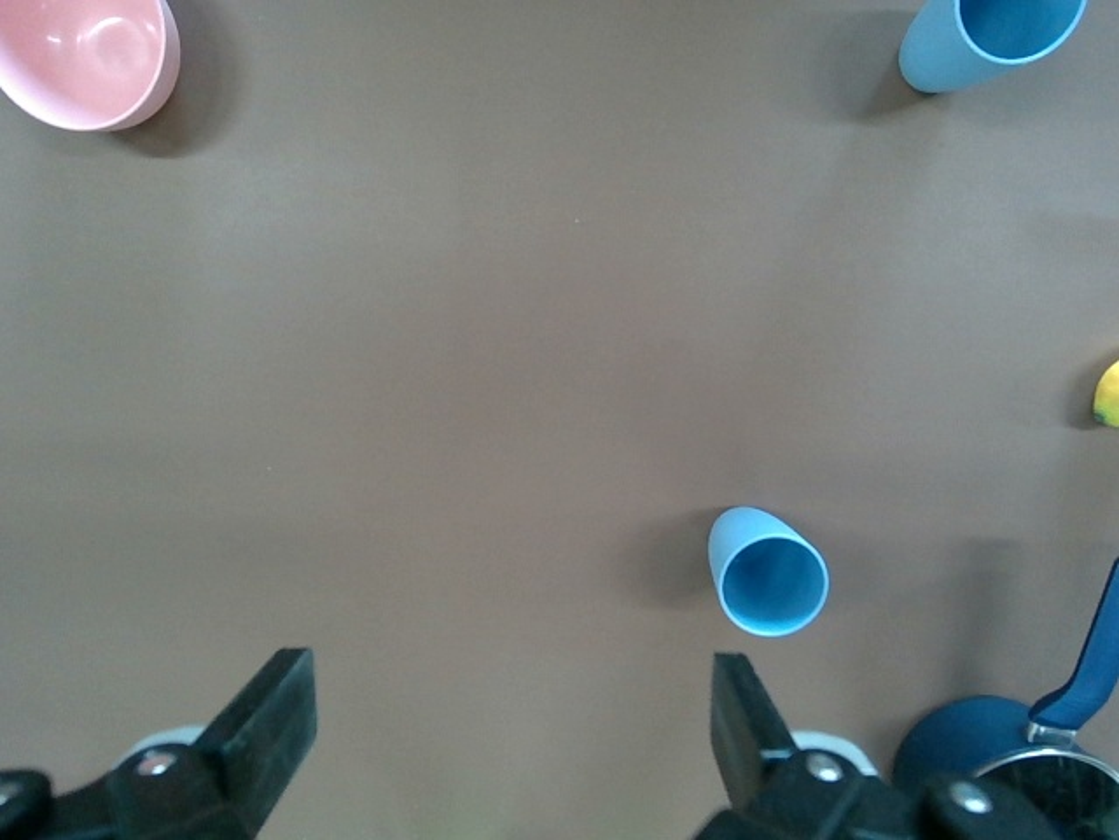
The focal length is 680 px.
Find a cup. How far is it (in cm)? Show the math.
Pixel: (766, 569)
Edge pixels: (713, 525), (810, 621)
Apparent size = sqrt((810 - 713)^2 + (621 - 525)^2) = 136 px
Physical size: about 10.7 cm
Depth = focal length * physical size / apparent size = 680 * 10.7 / 136 = 53.5 cm
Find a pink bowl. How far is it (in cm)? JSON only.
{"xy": [91, 65], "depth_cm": 51.9}
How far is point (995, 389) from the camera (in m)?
0.556
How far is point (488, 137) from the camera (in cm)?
53.2
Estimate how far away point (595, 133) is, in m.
0.529
